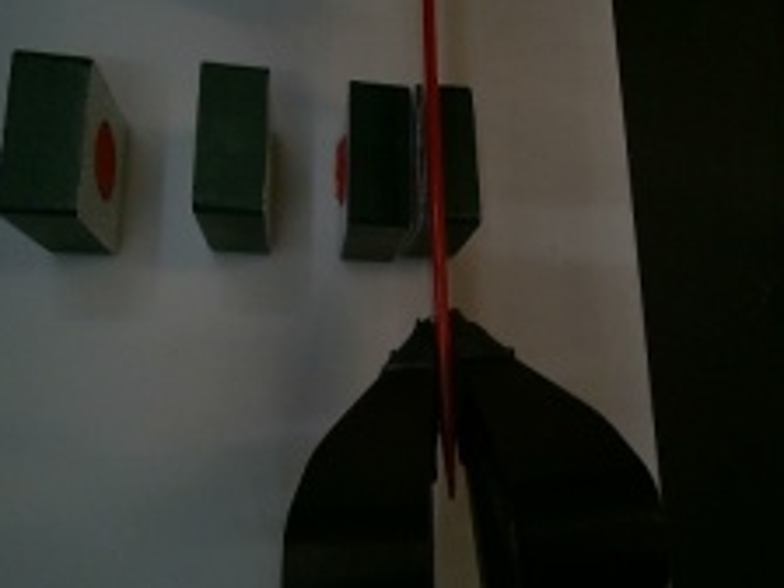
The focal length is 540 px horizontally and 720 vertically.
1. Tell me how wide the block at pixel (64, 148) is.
About 1.2 inches
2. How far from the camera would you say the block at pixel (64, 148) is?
About 5.3 inches
